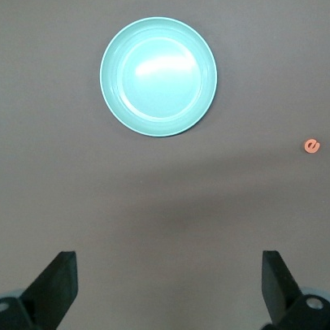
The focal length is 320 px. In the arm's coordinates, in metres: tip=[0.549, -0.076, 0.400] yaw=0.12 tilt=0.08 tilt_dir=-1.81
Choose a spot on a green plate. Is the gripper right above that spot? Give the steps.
Green plate: pixel (159, 76)
Spot straight below the gripper: (190, 137)
Error right in the picture ≈ -0.052 m
Error up in the picture ≈ 0.106 m
Picture right, in the arm's axes = (cos(yaw), sin(yaw)) = (cos(0.12), sin(0.12)) = (0.993, 0.120)
Picture up, in the arm's axes = (-sin(yaw), cos(yaw)) = (-0.120, 0.993)
Move = error right * picture right + error up * picture up = -0.052 * (0.993, 0.120) + 0.106 * (-0.120, 0.993) = (-0.064, 0.099) m
Goal = tip + move = (0.549, -0.076) + (-0.064, 0.099) = (0.485, 0.023) m
Distance to move = sqrt((-0.064)^2 + 0.099^2) = 0.118 m
Lined up (within 0.02 m)? 0.118 >= 0.02, so no
